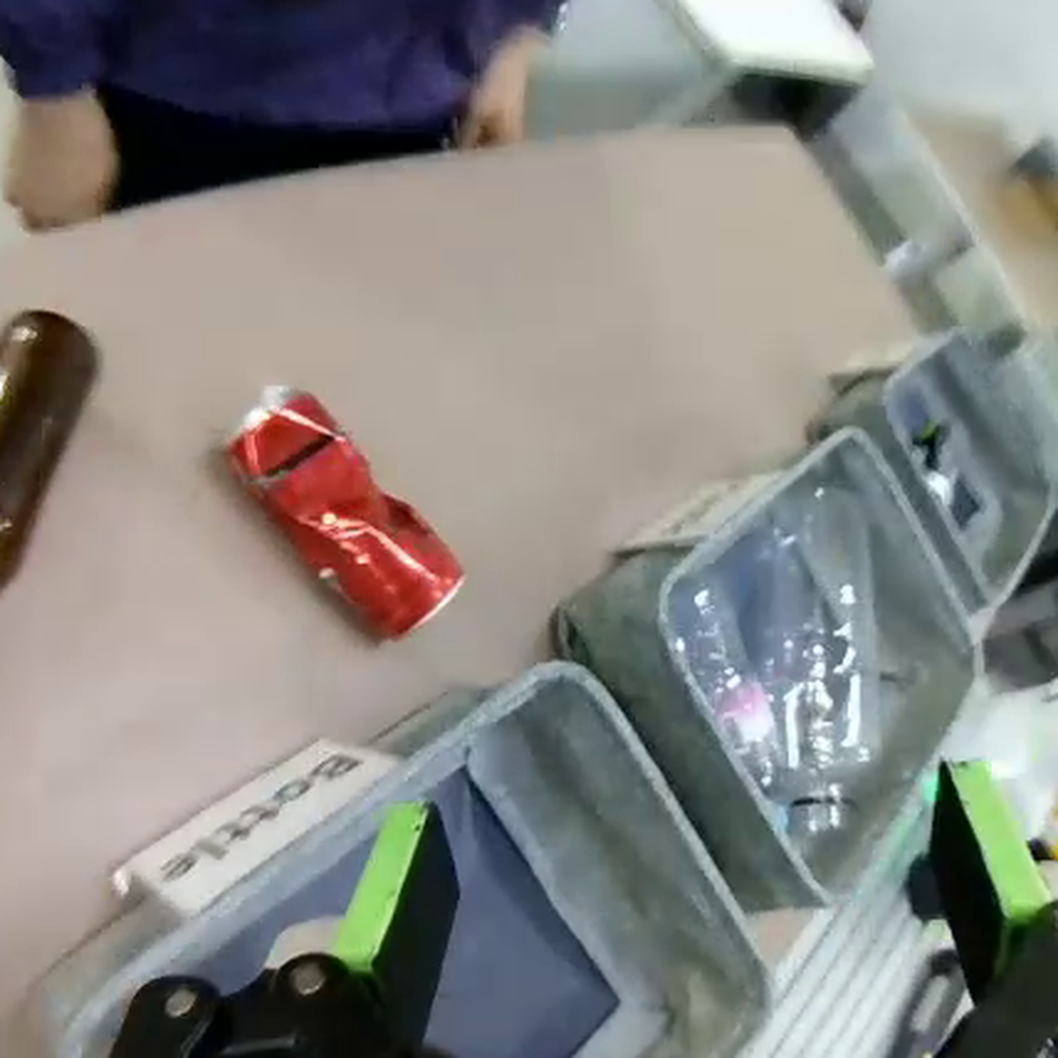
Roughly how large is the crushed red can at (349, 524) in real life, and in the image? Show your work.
Real size ≈ 13.1 cm
Edge pixels: (250, 411), (431, 617)
Apparent size = √((431 − 250)² + (617 − 411)²) = 274 px
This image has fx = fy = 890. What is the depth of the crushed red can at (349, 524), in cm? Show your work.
Depth = focal length × real size / apparent size = 890 × 13.1 / 274 = 42.6 cm
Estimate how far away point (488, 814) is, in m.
0.44
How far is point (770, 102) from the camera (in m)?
3.06
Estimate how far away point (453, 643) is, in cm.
47.1
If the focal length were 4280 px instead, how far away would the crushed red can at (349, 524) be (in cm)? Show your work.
Depth = focal length × real size / apparent size = 4280 × 13.1 / 274 = 204.6 cm
